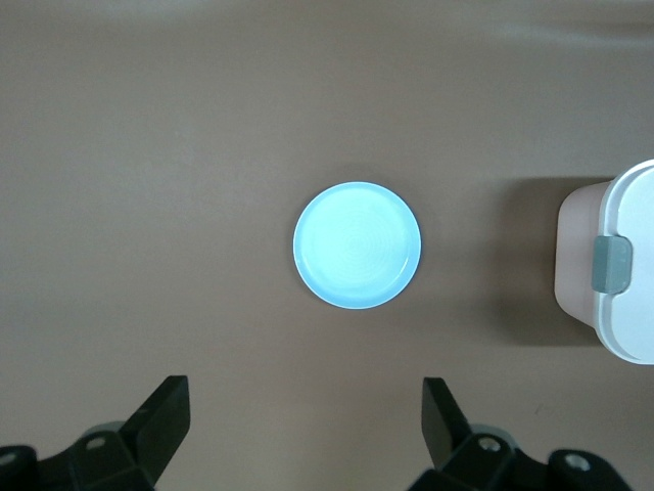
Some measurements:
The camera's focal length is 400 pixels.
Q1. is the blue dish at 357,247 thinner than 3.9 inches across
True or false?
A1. False.

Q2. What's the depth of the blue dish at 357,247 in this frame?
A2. Approximately 23.3 inches.

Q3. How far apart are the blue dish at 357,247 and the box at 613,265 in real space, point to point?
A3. Approximately 12.5 inches.

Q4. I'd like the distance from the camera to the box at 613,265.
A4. Approximately 17.4 inches.

